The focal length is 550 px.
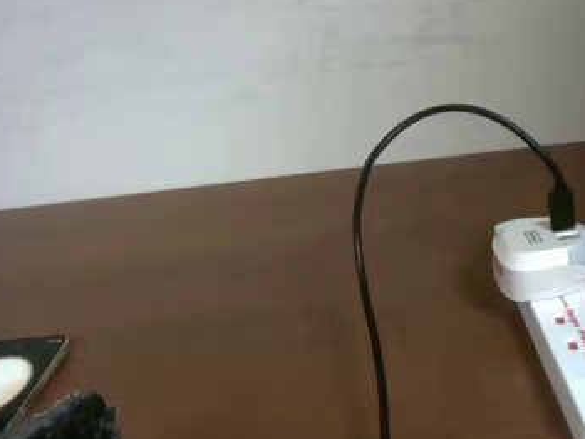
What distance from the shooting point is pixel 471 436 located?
0.920 ft

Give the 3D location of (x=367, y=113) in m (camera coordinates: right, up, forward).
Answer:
(0.084, 0.116, 0.590)

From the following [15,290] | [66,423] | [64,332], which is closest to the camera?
[66,423]

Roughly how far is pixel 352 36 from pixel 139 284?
1.032 ft

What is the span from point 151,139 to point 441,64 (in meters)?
0.324

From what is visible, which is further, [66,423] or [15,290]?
[15,290]

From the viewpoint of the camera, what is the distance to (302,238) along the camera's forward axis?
50.1cm

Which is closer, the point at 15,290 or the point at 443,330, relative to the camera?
the point at 443,330

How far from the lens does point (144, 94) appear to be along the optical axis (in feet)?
1.973

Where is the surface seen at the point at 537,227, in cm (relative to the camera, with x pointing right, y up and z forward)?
(16.1, -0.5, 33.9)

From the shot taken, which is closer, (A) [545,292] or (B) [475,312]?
(A) [545,292]

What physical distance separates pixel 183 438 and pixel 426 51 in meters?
0.429

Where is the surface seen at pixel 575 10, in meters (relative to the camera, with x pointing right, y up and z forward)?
(0.289, 0.214, 0.519)

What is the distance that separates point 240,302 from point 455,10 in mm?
356

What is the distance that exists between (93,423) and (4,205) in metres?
0.656

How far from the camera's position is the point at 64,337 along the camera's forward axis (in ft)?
1.385

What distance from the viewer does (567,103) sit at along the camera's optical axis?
56.3 cm

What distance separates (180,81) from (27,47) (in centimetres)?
15.0

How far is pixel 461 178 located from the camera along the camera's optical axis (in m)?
0.554

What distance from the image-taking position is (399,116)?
589 mm

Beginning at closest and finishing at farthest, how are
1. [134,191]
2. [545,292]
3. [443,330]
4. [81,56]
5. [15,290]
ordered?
[545,292], [443,330], [15,290], [81,56], [134,191]

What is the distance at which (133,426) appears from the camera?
34.0cm

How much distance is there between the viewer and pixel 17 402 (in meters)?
0.369
